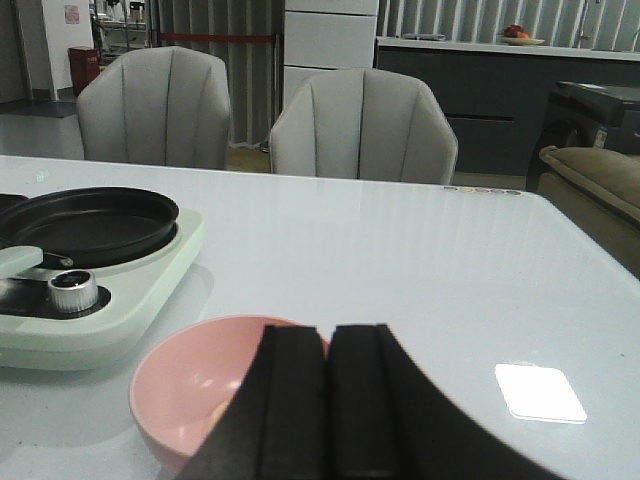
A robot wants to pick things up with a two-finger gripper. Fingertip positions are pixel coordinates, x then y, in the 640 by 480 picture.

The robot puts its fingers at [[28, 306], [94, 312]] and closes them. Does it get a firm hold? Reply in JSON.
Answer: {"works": false, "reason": "slips"}

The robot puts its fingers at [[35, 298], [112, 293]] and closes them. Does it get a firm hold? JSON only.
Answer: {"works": true}

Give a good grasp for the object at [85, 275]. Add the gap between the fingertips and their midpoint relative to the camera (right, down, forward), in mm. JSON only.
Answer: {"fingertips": [[31, 304], [113, 291]], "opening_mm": 55, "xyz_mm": [-184, 52, 375]}

